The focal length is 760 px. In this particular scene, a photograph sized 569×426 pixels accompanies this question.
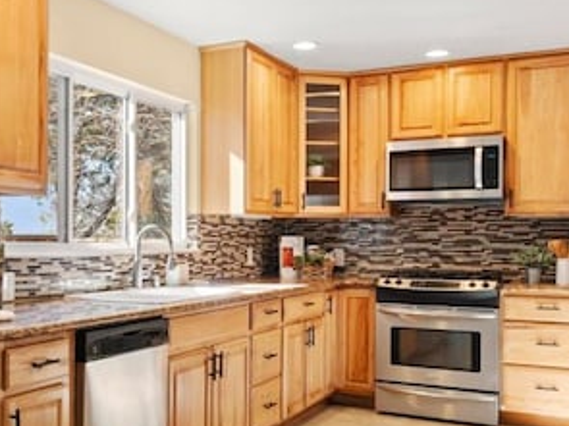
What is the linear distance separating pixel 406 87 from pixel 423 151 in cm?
49

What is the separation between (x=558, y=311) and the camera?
16.1 feet

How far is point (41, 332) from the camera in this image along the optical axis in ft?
7.73

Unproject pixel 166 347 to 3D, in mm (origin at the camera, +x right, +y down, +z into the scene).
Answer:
(-486, 560, 3081)

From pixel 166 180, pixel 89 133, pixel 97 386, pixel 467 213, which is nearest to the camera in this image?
pixel 97 386

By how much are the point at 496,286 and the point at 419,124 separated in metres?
1.25

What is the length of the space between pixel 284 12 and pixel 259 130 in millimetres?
963

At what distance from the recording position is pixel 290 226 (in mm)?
6097

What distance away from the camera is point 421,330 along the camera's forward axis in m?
5.06

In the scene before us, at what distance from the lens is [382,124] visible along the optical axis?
5.60m

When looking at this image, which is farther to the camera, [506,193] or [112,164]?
[506,193]

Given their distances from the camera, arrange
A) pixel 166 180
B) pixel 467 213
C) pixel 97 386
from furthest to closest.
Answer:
1. pixel 467 213
2. pixel 166 180
3. pixel 97 386

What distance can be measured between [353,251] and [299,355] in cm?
153

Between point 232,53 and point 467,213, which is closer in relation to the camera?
point 232,53

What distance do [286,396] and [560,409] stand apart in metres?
1.71

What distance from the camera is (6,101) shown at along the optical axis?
8.79ft

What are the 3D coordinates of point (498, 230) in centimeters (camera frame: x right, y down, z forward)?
(147, 13, 564)

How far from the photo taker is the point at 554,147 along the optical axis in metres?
5.18

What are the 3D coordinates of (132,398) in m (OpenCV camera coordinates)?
(-0.58, 0.71, 2.82)

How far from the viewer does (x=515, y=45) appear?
503cm

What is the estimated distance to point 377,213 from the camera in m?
5.58

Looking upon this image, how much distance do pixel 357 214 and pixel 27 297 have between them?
2913 millimetres

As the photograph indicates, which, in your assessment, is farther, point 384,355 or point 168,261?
point 384,355
